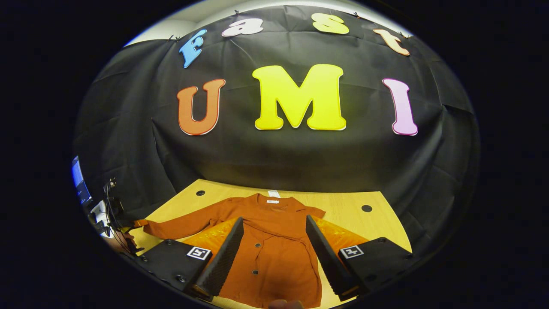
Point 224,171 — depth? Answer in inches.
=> 27.3 in.
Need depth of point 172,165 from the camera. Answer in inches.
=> 28.3 in.
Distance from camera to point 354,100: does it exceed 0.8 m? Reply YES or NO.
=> NO.
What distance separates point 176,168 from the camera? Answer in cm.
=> 73.5 cm.
